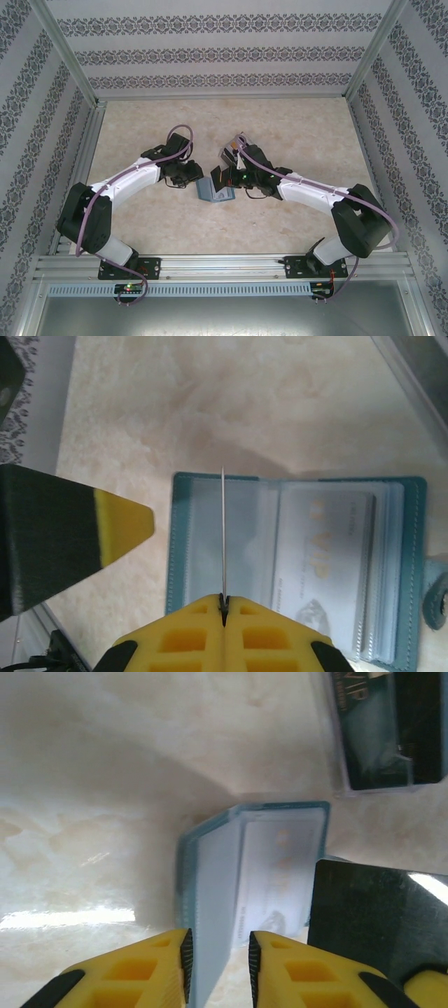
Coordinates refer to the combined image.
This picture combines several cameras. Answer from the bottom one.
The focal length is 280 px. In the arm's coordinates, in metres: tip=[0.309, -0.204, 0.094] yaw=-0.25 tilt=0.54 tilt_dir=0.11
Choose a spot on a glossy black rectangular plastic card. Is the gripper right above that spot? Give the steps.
Glossy black rectangular plastic card: pixel (371, 917)
Going straight down, the gripper lands at: (155, 868)
Error right in the image ≈ 0.065 m
Error up in the image ≈ -0.002 m
Image right, in the arm's axes = (cos(yaw), sin(yaw)) = (cos(-0.25), sin(-0.25)) = (0.969, -0.247)
Image up, in the arm's axes = (-sin(yaw), cos(yaw)) = (0.247, 0.969)
Move = error right · image right + error up · image up = 0.065 · (0.969, -0.247) + (-0.002) · (0.247, 0.969) = (0.062, -0.018) m
New position = tip + move = (0.309, -0.204) + (0.062, -0.018) = (0.371, -0.222) m
Distance to move = √(0.062² + (-0.018)²) = 0.065 m
Lined up (within 0.02 m)? 0.065 ≥ 0.02, so no
